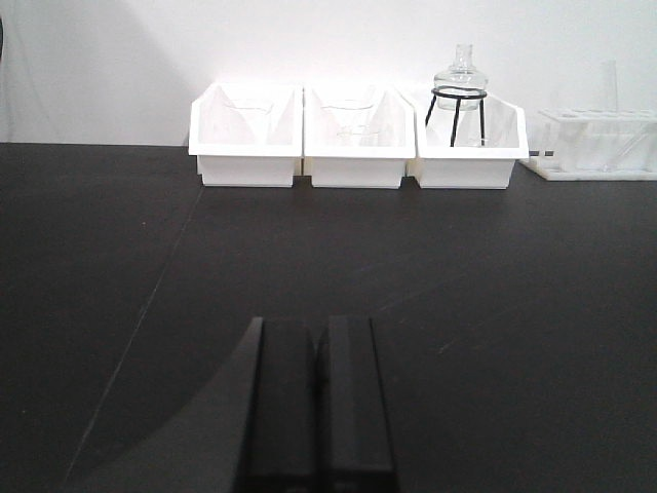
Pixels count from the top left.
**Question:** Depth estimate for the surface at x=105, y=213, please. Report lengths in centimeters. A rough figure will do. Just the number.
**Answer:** 62

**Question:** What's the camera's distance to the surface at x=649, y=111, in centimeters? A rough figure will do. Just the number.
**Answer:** 91

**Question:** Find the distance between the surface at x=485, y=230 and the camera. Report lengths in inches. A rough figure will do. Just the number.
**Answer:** 24

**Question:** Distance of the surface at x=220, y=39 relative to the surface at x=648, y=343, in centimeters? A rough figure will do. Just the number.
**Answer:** 71

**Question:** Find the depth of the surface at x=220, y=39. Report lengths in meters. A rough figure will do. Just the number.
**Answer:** 0.83

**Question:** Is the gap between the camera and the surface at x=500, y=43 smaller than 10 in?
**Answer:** No

